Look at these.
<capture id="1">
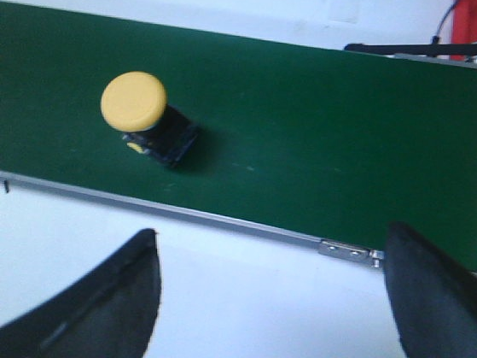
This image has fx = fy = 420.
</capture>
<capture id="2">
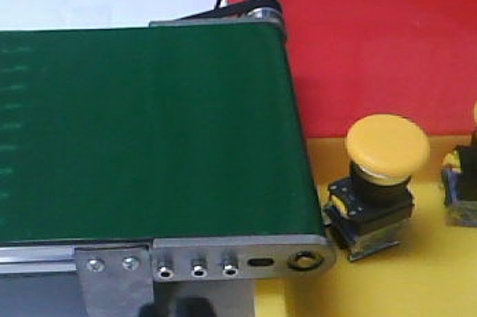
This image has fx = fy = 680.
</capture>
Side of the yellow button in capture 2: right.
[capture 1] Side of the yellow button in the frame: left.
